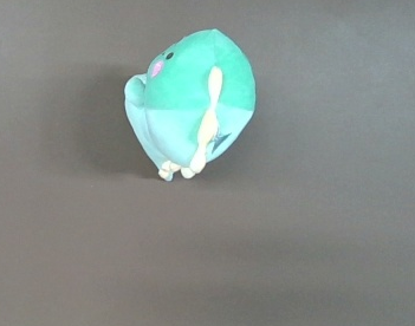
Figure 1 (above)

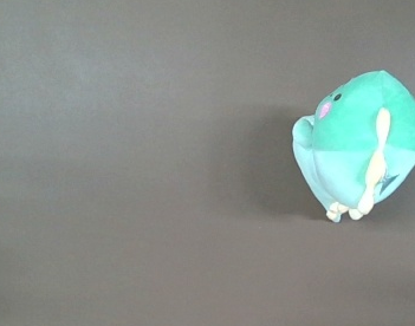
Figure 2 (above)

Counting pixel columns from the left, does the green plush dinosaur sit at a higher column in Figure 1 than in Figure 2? no
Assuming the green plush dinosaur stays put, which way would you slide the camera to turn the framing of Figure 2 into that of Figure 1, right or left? right
